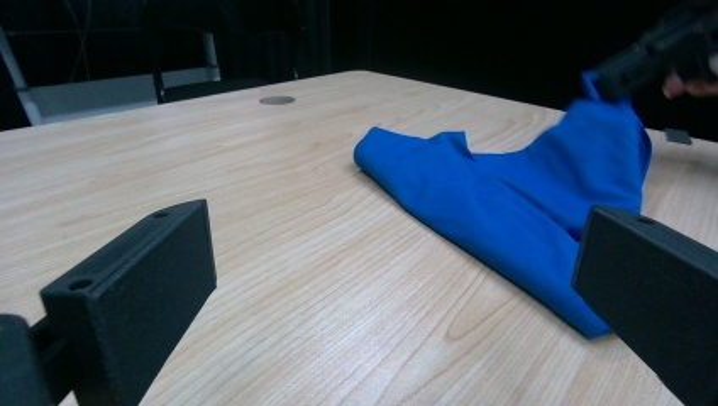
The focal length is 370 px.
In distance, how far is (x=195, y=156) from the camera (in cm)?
33.7

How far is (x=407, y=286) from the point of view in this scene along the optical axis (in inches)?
7.57

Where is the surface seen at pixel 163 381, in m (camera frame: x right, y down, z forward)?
(-0.077, 0.070, 0.144)

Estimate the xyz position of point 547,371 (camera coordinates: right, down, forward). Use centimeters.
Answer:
(7.7, 6.9, 14.9)

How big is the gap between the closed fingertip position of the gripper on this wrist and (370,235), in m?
0.118

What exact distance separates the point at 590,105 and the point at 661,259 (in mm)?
276

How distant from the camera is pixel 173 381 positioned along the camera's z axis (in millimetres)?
144

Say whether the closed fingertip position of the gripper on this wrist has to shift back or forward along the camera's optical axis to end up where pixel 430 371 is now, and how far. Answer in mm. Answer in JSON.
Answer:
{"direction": "forward", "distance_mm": 35}

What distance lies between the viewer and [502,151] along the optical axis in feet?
1.174

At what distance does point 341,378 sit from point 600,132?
26.2 cm

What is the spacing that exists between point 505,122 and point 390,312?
1.113 feet

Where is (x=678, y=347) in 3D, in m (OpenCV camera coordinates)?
(0.058, 0.026, 0.067)

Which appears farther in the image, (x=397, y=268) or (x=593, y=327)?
(x=397, y=268)

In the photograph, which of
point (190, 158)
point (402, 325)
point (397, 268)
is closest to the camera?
point (402, 325)

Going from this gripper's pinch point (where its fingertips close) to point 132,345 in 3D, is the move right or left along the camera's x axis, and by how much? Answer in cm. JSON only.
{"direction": "left", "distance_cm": 4.7}

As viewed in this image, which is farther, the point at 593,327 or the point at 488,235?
the point at 488,235

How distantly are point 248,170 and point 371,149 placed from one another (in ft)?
0.349

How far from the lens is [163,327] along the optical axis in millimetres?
70

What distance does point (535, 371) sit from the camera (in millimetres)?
149

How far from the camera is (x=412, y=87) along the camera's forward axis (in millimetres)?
589

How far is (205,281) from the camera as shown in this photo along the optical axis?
0.088m

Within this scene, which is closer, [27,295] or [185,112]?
[27,295]

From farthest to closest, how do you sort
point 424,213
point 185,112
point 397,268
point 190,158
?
point 185,112
point 190,158
point 424,213
point 397,268

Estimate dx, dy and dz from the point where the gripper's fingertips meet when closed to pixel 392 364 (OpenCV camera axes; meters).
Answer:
(0.004, 0.059, 0.038)

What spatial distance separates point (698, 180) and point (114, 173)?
0.485 metres

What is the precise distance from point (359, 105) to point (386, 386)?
0.400m

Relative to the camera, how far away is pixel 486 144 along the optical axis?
14.68 inches
